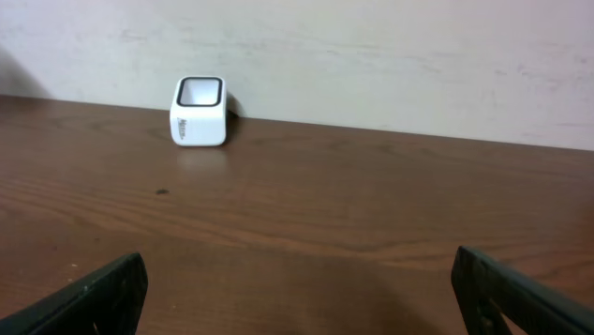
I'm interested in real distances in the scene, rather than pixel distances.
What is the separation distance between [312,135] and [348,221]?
233 millimetres

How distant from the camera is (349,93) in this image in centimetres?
55.9

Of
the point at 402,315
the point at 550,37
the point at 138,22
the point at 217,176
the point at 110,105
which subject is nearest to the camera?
the point at 402,315

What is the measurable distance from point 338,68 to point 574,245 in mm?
407

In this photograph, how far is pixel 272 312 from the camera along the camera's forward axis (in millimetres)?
260

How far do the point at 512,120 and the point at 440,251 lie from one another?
365 millimetres

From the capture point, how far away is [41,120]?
0.555 metres

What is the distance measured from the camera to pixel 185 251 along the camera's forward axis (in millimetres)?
311

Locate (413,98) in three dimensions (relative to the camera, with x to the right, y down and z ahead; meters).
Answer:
(0.210, -0.125, 0.549)

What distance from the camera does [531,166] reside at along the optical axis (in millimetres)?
500

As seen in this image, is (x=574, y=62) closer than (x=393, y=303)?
No

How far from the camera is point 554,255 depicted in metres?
0.330

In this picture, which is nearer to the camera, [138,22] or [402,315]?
[402,315]

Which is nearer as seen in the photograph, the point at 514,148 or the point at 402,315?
the point at 402,315

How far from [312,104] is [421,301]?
0.397 meters

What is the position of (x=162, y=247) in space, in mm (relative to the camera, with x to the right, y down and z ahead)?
(-140, 83, 314)

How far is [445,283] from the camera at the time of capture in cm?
29.2

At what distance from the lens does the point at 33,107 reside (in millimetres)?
608

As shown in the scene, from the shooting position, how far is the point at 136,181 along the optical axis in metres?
0.410

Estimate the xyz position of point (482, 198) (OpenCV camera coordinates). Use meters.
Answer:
(0.254, 0.042, 0.415)

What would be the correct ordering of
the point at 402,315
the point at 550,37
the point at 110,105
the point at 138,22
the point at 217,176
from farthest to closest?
the point at 110,105 → the point at 138,22 → the point at 550,37 → the point at 217,176 → the point at 402,315

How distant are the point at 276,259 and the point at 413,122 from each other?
1.308 feet

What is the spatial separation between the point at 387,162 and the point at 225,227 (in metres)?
0.277
